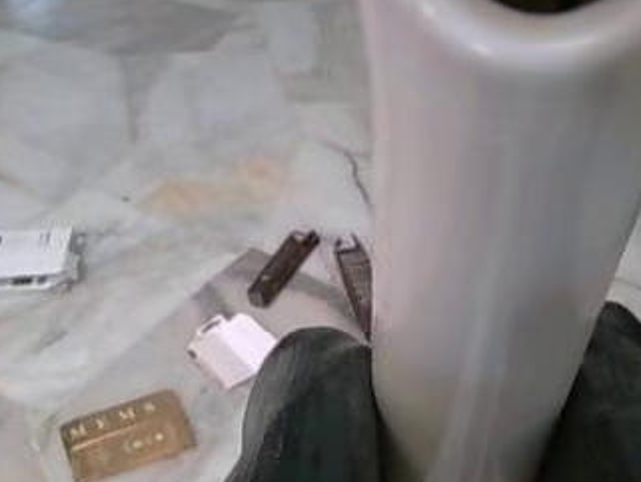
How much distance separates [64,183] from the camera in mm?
1383

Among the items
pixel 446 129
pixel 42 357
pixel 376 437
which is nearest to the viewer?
pixel 446 129

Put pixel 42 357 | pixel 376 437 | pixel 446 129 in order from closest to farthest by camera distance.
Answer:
1. pixel 446 129
2. pixel 376 437
3. pixel 42 357

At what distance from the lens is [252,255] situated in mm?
1259

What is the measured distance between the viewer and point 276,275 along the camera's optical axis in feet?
3.978

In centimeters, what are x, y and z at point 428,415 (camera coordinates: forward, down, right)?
(7.6, 1.7, 1.0)

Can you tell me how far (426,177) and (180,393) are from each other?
1.017 metres

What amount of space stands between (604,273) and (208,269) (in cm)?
117.9

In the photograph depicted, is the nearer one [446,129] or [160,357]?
[446,129]

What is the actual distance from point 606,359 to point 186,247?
3.963ft

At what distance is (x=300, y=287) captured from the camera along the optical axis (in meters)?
1.211

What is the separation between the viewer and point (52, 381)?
1051 millimetres

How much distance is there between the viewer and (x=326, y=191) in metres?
1.401

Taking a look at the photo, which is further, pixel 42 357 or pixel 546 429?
pixel 42 357

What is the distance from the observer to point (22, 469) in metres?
0.948

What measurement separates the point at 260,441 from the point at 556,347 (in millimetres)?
29

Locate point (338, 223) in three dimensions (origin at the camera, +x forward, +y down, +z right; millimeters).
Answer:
(1333, -27, 32)

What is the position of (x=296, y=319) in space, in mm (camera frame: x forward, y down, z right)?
(1157, 112, -32)

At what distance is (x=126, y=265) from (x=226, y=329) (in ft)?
0.692

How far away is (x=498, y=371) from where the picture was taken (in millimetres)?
70

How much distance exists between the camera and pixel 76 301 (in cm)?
116.7

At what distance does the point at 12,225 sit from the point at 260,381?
1285 mm

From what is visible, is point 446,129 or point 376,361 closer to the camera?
point 446,129
